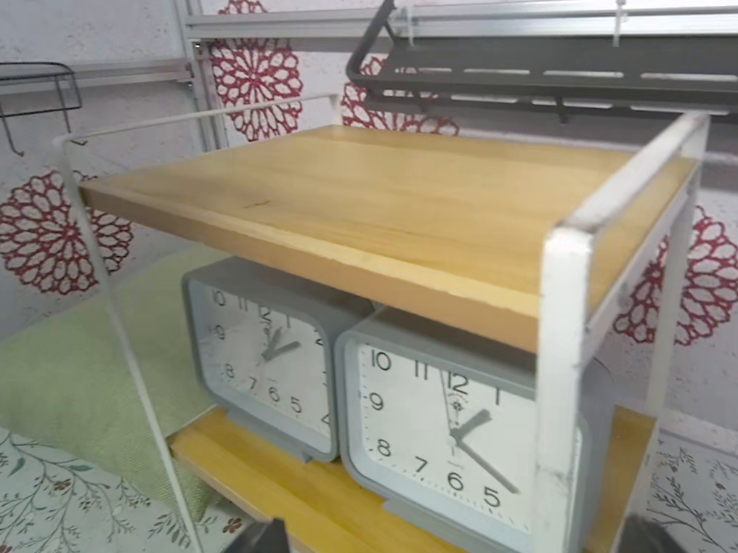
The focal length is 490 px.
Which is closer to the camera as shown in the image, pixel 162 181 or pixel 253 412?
pixel 162 181

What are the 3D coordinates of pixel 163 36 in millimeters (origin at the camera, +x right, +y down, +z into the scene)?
(-313, -355, 840)

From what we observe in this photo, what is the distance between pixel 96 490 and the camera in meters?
0.572

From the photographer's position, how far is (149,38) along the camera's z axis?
826 mm

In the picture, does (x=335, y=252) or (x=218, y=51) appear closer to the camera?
(x=335, y=252)

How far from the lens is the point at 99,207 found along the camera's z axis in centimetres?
29.4

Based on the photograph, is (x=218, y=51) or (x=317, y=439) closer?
(x=317, y=439)

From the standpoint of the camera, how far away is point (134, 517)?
1.756ft

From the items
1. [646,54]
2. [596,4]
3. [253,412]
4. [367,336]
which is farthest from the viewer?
[596,4]

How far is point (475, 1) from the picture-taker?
53.4 centimetres

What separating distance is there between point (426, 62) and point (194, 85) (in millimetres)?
491

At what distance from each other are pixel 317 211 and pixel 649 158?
13.8 cm

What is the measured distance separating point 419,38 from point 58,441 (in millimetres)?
555

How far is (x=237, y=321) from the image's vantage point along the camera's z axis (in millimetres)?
361

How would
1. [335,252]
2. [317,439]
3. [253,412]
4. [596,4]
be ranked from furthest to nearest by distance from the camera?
[596,4] → [253,412] → [317,439] → [335,252]

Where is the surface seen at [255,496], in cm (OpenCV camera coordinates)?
(-6.6, 12.7, 31.8)

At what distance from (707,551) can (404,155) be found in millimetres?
418

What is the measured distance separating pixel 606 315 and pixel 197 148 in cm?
88.9

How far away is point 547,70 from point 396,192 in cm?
29.1

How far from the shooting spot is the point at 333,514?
29.6 centimetres

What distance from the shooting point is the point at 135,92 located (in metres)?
0.819

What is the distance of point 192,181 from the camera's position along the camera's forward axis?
288 millimetres

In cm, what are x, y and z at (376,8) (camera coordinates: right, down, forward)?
(1.4, -30.2, 59.3)
